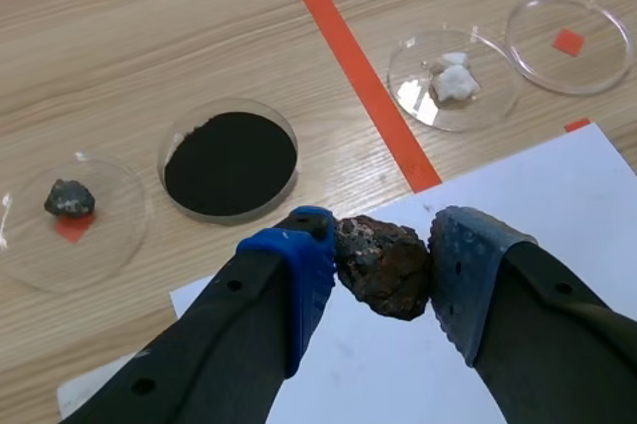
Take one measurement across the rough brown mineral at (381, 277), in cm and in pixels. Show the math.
Actual span ~ 2.7 cm
Opposite edges: (379, 313), (385, 223)
Span in pixels = sqrt((385 - 379)**2 + (313 - 223)**2) = 90 px
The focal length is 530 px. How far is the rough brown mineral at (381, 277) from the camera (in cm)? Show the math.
Distance = focal length * actual span / span in pixels = 530 * 2.7 / 90 = 15.9 cm
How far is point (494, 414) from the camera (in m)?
0.272
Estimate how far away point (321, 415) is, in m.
0.270
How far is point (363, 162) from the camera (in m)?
0.337
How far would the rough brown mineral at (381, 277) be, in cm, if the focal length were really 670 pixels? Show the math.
Distance = focal length * actual span / span in pixels = 670 * 2.7 / 90 = 20.1 cm
